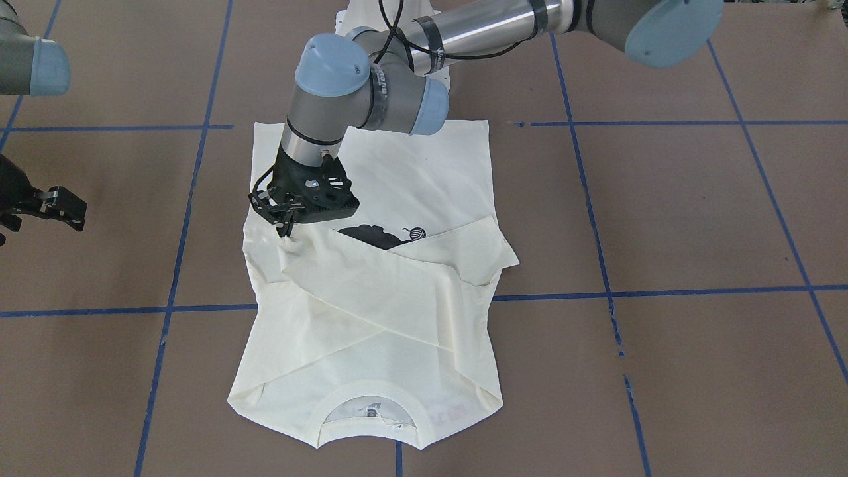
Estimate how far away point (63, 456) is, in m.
0.707
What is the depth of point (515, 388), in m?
0.780
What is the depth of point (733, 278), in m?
0.886
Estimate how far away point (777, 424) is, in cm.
77.7
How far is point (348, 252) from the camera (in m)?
0.856
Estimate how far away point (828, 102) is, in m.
1.087
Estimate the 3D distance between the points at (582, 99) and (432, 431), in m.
0.794
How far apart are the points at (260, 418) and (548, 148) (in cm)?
76.9
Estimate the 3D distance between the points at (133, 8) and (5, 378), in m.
0.872
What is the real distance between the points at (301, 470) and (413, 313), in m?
0.305
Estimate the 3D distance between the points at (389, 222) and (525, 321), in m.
0.318
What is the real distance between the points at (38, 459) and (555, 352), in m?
0.844
